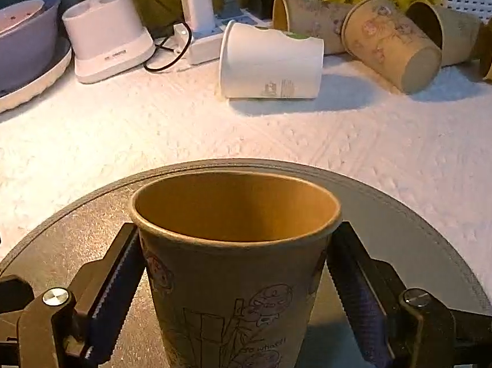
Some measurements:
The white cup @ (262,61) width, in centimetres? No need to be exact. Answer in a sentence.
Measured across, the white cup @ (262,61) comes to 6 centimetres.

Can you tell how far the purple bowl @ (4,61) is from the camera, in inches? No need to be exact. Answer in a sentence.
The estimated depth of the purple bowl @ (4,61) from the camera is 13 inches.

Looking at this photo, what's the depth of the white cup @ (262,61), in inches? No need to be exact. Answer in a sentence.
The distance between the lens and the white cup @ (262,61) is 11 inches.

